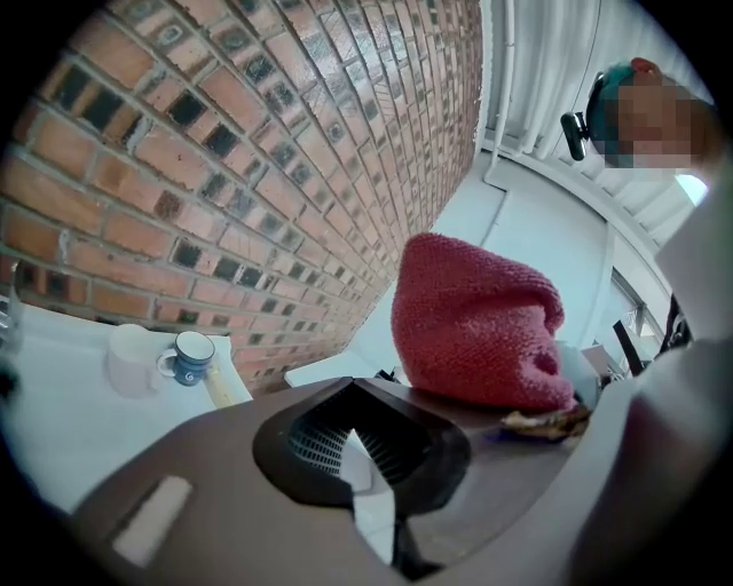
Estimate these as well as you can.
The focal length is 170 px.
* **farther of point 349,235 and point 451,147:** point 451,147
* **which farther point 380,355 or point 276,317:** point 380,355
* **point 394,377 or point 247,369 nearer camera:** point 247,369
